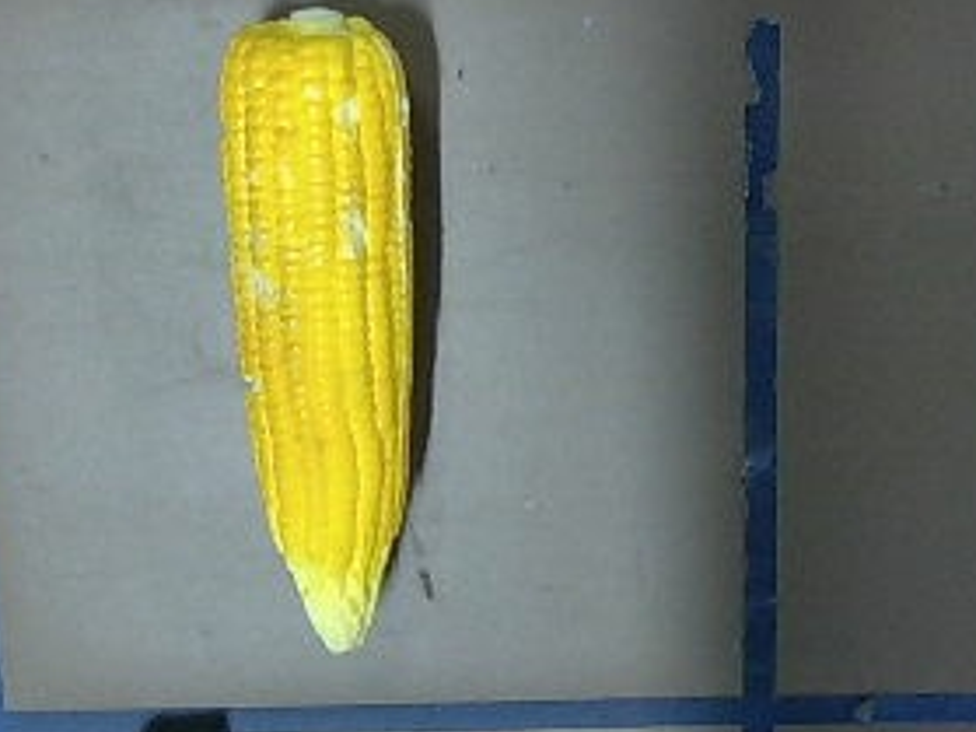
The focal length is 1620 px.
Operator: check: width of the corn < 62 millimetres? True or false?
Robot: true
Operator: Estimate the actual length of the corn. (in mm) Leave out the unit.
Robot: 183
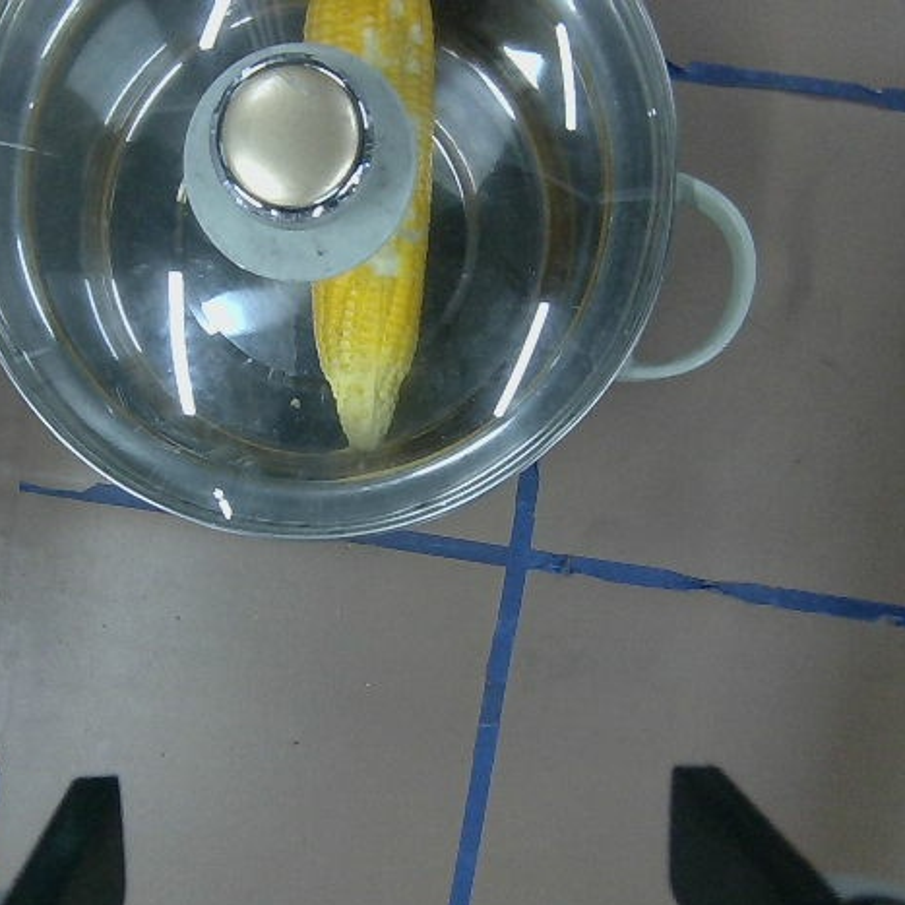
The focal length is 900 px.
Operator: check: width of the metallic-beige knob @ (291, 126) < 85 millimetres? True or false?
Robot: true
